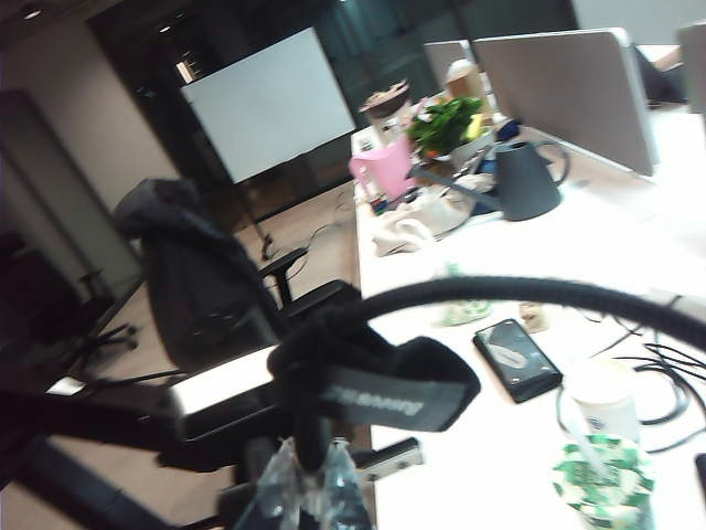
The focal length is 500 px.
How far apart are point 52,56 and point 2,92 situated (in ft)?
1.730

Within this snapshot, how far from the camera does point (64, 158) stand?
15.850 ft

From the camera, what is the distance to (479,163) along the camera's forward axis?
1471 millimetres

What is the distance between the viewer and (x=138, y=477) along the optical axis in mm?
2415

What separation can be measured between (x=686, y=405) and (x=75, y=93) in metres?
5.302

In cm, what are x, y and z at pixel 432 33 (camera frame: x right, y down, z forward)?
(65.5, -204.6, 449.3)

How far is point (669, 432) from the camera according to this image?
0.582 m

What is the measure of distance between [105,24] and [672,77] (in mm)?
4609

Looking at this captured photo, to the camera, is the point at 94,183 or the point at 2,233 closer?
the point at 2,233

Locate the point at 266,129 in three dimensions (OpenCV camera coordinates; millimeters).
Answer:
(-743, -1065, 4009)

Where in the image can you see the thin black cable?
(531, 297)

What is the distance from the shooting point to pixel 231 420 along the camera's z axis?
0.904 ft

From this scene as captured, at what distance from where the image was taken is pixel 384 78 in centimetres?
460.3

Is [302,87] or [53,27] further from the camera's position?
[53,27]

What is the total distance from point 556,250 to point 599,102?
1.320ft

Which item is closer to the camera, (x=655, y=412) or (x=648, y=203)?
(x=655, y=412)

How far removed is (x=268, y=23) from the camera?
14.763 ft

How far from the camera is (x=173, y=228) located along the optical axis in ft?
5.060
